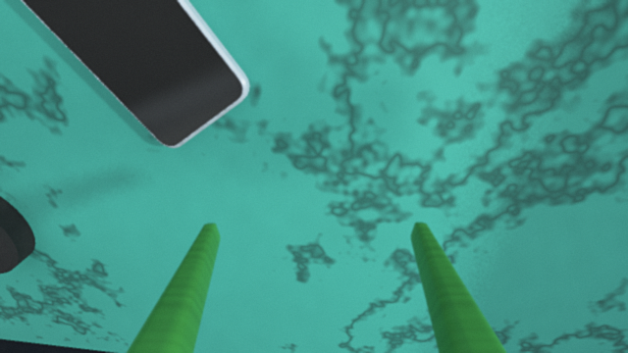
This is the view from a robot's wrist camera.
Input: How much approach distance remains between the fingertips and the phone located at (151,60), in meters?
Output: approximately 0.097 m
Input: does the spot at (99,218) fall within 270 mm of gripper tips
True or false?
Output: true
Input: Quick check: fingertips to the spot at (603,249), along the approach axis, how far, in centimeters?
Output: approximately 4.8 cm
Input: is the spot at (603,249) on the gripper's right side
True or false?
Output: true
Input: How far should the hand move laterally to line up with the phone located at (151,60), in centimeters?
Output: left by 8.9 cm
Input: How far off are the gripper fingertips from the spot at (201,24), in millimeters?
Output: approximately 122 mm
